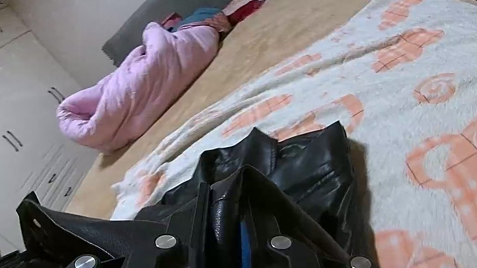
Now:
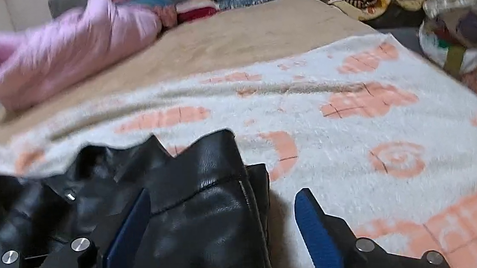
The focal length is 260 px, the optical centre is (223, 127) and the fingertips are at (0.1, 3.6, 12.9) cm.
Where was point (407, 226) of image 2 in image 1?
[448, 137]
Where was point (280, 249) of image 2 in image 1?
[364, 176]
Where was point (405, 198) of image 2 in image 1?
[445, 117]
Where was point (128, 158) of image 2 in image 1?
[241, 151]
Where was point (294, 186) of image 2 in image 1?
[365, 131]
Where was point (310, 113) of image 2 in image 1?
[366, 73]
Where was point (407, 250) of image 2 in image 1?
[451, 154]
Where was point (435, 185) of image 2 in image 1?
[466, 101]
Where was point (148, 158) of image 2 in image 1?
[258, 146]
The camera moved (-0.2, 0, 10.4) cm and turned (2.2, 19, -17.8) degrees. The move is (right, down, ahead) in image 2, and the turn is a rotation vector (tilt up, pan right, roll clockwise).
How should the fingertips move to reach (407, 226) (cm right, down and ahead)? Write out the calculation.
Same point in image 1: (448, 137)
Lens distortion: too large to triangulate
Depth ~ 16.5 cm
Right of the camera ~ 15.3 cm
Down from the camera ~ 8.2 cm
Offset = (right, down, depth) - fingertips = (15.3, 8.2, 16.5) - (0.1, 3.6, 12.9) = (15.2, 4.6, 3.6) cm
Between the fingers? no
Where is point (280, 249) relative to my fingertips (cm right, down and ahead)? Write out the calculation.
Same point in image 1: (364, 176)
Lens distortion: large, but it has little effect on this depth
Without the rotation = (364, 176) rotated by (-2.2, -19, 17.8) degrees = (248, 206)
Disparity in y = 206 - 249 = -43 px
Pixels from centre = 206 - 127 = 79 px
Depth = (focal length * move down - pixels from centre * move ahead) / disparity = (260 * 0 - 79 * 10.4) / (-43) = (0 - 821.6) / (-43) = -821.6 / (-43) = 19.1 cm
Right of the camera ~ 4.6 cm
Down from the camera ~ 9.8 cm
Offset = (right, down, depth) - fingertips = (4.6, 9.8, 19.1) - (0.1, 3.6, 12.9) = (4.5, 6.2, 6.2) cm
Between the fingers? no
